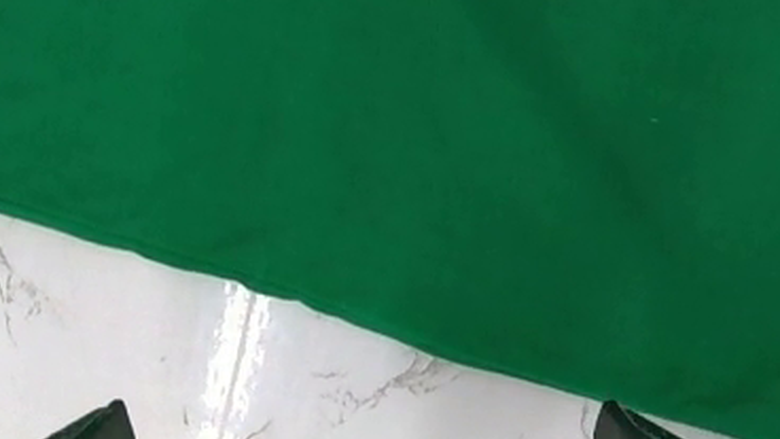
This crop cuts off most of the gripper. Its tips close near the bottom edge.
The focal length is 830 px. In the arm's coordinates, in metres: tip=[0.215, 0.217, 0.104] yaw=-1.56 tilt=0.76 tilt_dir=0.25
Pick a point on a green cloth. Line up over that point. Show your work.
Green cloth: pixel (649, 104)
Where the gripper would land: (432, 343)
Error right in the picture: about 0.057 m
Error up in the picture: about 0.064 m
Picture right, in the arm's axes = (cos(yaw), sin(yaw)) = (cos(-1.56), sin(-1.56)) = (0.011, -1.000)
Picture up, in the arm's axes = (-sin(yaw), cos(yaw)) = (1.000, 0.011)
Move = error right * picture right + error up * picture up = 0.057 * (0.011, -1.000) + 0.064 * (1.000, 0.011) = (0.065, -0.056) m
Target = tip + move = (0.215, 0.217) + (0.065, -0.056) = (0.280, 0.161) m
Length of the move = sqrt(0.065^2 + (-0.056)^2) = 0.086 m
Lined up before the move (within 0.02 m)? 0.086 >= 0.02, so no
